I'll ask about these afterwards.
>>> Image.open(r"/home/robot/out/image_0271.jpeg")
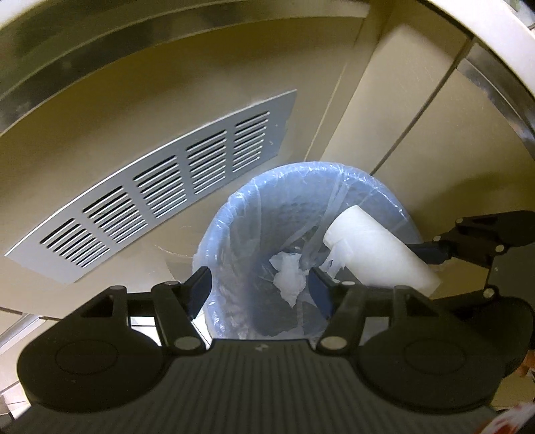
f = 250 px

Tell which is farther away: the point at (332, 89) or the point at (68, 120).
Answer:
The point at (332, 89).
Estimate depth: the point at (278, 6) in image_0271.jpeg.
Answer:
9.4 cm.
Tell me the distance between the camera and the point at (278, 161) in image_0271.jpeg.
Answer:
25.5 cm.
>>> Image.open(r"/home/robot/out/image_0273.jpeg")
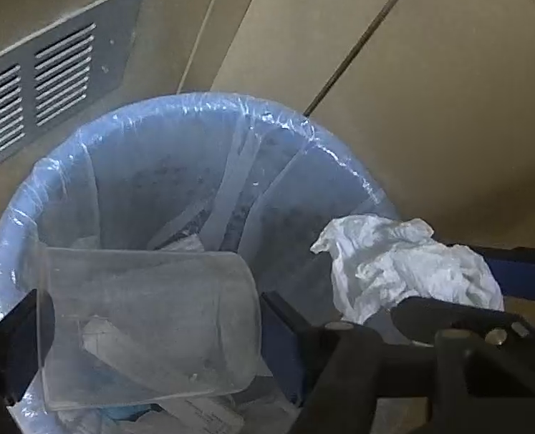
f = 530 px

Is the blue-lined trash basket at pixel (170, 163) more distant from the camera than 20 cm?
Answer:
Yes.
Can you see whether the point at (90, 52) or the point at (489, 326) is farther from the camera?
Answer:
The point at (90, 52).
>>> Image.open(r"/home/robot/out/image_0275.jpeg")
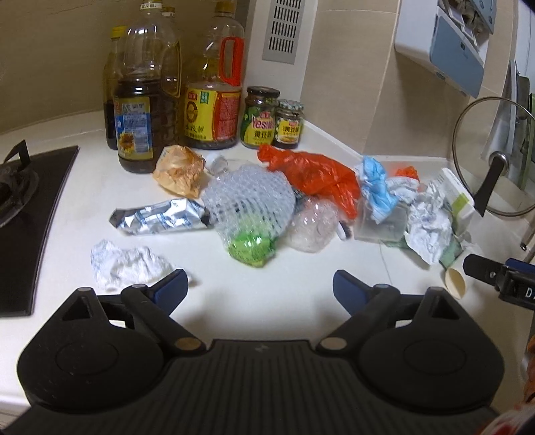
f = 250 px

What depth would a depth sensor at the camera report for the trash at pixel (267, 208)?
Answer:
25.6 cm.
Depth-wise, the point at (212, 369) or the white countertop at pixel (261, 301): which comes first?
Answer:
The point at (212, 369).
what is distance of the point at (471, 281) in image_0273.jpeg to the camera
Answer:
18.4 cm.
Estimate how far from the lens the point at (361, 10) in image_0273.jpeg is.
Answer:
26.6 cm.
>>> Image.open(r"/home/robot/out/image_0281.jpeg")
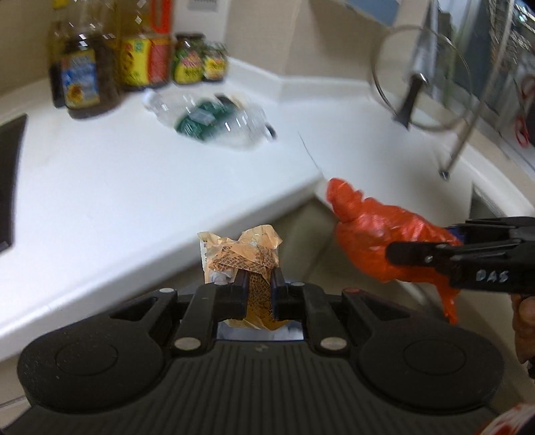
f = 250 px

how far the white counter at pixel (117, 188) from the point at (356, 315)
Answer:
26.3 cm.
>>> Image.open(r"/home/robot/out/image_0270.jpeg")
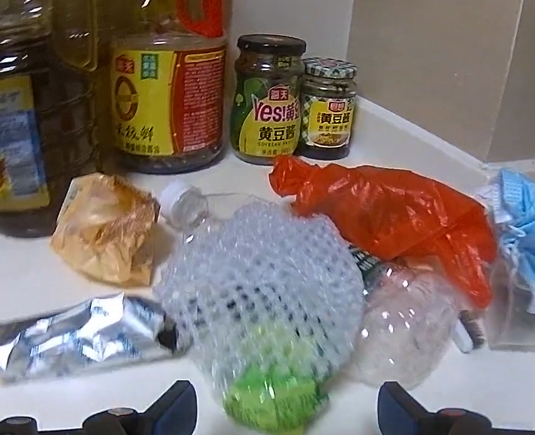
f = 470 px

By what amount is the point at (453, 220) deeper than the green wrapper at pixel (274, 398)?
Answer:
8.1 cm.
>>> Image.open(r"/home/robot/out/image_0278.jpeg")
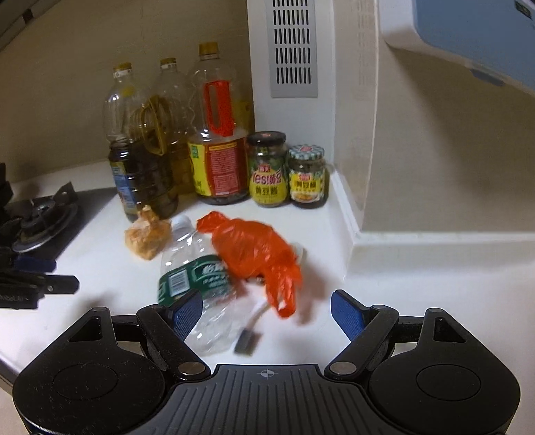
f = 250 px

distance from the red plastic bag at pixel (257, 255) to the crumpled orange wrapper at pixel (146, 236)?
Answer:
18.5 cm.
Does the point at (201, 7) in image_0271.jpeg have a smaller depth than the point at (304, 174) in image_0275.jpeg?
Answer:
Yes.
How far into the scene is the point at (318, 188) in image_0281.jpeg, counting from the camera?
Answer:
33.6 cm.
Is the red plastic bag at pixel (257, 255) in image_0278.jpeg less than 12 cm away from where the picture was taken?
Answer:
No.
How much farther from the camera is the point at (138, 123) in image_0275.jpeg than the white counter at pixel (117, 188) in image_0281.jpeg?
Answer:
7.1 cm.
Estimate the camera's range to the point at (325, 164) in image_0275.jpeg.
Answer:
32.5 cm.
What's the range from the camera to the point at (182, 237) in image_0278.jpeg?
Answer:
36.6 cm.
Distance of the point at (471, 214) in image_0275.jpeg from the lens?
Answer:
23.9 cm.
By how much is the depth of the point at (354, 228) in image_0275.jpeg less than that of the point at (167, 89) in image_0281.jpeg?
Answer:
14.7 cm.
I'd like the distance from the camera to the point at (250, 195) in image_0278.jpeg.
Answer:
49.6 cm.
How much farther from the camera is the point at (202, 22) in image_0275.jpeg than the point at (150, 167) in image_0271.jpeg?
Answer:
21.6 cm.
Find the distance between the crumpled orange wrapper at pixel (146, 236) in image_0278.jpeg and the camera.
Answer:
33.7 cm.
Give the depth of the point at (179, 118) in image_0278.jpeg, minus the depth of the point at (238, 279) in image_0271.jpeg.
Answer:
13.0 cm.
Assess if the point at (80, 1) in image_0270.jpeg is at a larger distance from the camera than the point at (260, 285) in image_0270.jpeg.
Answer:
Yes.
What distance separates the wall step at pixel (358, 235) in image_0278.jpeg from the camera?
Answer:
27.9 cm.
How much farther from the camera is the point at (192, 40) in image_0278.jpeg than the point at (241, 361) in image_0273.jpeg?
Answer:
31.4 cm.
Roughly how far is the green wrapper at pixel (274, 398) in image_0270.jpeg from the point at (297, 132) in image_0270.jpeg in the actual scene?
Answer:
31.9 cm.
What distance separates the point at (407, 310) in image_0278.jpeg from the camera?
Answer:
24.5 cm.
